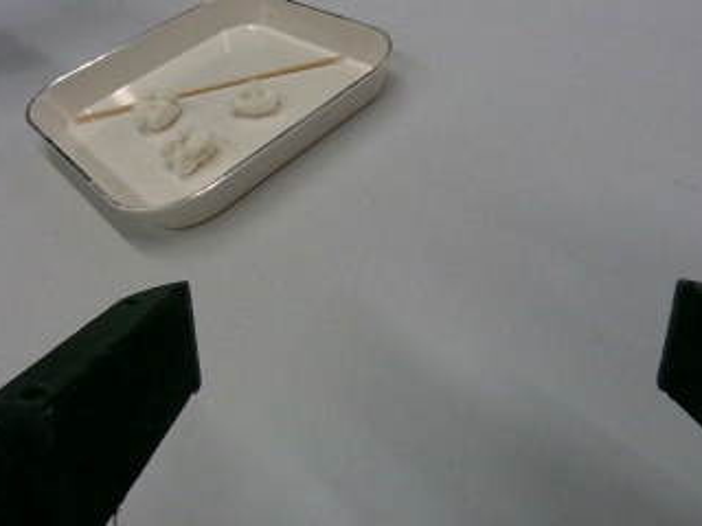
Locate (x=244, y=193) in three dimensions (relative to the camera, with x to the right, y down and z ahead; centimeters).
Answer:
(-4.4, -2.9, 20.3)

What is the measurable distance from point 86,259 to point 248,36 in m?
0.174

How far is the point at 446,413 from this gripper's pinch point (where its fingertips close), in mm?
42

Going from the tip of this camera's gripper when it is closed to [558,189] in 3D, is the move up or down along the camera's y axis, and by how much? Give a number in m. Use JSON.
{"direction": "up", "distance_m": 0.034}

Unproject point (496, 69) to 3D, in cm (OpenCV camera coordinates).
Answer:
(7.2, -9.6, 22.9)

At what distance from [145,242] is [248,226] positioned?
44mm

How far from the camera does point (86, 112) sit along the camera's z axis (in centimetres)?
27.2

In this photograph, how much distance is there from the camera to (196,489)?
0.433ft

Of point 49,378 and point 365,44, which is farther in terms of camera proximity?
point 365,44

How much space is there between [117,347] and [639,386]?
12.6 cm

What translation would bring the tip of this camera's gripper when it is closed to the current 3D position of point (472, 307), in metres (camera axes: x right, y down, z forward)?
(0.022, 0.008, 0.038)

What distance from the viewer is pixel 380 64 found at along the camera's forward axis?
0.704 ft

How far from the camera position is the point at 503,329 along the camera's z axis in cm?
14.3

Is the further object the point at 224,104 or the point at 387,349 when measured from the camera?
the point at 224,104

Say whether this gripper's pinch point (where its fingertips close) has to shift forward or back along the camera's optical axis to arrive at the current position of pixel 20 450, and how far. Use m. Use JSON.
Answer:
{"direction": "back", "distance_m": 0.055}

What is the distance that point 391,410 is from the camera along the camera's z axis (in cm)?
13.4

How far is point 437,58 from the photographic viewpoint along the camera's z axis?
0.245 m

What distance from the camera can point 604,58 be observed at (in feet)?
0.718

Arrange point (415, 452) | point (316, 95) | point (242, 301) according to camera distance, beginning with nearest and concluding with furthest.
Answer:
point (415, 452), point (242, 301), point (316, 95)

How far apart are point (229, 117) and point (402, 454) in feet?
0.607

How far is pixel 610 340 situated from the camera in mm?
133

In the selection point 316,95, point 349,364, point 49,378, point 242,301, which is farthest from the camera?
point 316,95

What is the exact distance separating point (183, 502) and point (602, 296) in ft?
0.442

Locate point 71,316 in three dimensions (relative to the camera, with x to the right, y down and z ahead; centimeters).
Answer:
(-10.3, 2.0, 18.2)

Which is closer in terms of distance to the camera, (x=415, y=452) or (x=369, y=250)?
(x=415, y=452)

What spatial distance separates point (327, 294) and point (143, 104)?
0.154 metres

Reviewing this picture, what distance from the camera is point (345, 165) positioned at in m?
0.206
